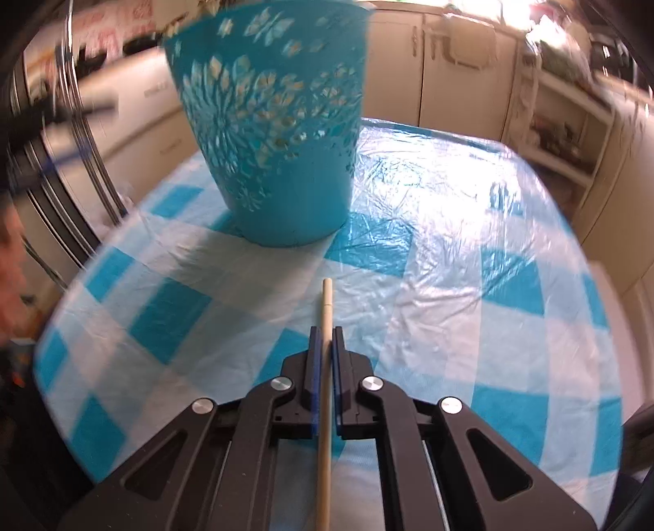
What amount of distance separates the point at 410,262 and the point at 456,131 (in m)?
1.007

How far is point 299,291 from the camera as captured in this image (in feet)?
0.504

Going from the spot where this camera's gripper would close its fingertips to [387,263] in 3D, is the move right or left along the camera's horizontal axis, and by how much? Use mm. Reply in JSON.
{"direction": "right", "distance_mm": 39}

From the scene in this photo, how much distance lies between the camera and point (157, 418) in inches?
3.95

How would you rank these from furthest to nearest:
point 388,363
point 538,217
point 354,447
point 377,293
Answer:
point 538,217 → point 377,293 → point 388,363 → point 354,447

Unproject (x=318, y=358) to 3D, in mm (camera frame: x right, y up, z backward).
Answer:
(-3, -32, -92)

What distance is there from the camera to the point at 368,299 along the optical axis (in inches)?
5.79

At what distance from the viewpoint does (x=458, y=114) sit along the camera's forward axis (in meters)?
0.762

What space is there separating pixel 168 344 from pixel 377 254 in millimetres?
152

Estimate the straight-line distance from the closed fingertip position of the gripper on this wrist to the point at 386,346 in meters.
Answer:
0.031

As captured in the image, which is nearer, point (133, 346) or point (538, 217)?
point (133, 346)

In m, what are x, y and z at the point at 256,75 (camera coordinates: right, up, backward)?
(-0.031, 0.087, -0.081)

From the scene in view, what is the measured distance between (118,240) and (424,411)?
0.306 meters

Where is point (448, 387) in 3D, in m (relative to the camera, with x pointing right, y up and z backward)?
(0.062, -0.058, -0.107)

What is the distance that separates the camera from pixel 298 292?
15.4 centimetres

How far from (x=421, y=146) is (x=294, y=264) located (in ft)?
0.787

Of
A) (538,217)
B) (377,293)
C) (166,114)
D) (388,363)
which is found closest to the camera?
(388,363)

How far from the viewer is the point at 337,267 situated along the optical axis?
0.164m

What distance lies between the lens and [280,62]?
0.078m

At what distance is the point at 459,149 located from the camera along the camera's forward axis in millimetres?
270

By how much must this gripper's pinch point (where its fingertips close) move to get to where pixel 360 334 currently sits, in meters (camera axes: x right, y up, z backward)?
(0.017, 0.003, -0.004)

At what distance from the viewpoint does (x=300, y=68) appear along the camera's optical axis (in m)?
0.083

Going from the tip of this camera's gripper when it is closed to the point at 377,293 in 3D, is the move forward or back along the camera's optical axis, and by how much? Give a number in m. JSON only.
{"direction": "forward", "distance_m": 0.020}

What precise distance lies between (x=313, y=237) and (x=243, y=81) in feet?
0.378

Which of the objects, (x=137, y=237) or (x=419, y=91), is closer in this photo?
(x=137, y=237)

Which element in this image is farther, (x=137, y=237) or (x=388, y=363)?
(x=137, y=237)

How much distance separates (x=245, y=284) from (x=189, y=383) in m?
0.074
